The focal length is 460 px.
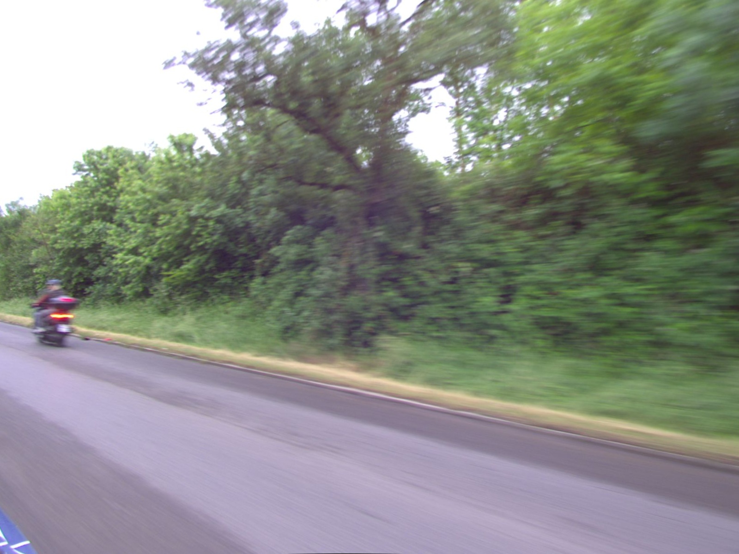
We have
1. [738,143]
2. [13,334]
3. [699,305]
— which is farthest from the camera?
[13,334]

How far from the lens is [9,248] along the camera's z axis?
3459 centimetres

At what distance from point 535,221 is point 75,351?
11.6 metres

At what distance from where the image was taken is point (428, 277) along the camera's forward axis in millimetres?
10021

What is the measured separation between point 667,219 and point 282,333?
924cm

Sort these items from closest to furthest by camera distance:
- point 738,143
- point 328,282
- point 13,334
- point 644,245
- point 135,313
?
point 644,245 < point 738,143 < point 328,282 < point 13,334 < point 135,313

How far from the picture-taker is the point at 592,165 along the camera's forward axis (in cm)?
950

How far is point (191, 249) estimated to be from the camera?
19.5 metres

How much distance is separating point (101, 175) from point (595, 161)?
78.3ft

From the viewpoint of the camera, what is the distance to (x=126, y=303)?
22563mm

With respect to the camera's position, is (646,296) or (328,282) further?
(328,282)

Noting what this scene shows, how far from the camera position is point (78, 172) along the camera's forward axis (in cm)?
2486

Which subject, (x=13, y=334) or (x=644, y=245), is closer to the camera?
(x=644, y=245)

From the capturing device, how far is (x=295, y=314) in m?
13.1

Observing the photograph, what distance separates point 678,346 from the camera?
7.37 meters

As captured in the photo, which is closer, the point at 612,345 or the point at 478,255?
the point at 612,345

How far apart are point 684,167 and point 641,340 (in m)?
3.68

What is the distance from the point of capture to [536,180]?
11.9m

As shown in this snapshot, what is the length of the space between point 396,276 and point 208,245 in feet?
29.1

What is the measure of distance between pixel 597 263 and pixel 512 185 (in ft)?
12.3

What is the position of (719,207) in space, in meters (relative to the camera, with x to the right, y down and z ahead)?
(6.05, -1.18, 8.28)

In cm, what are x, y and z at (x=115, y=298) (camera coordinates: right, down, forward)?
(-1322, 111, 2340)

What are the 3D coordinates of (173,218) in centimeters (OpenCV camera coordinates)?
(-758, -220, 1749)
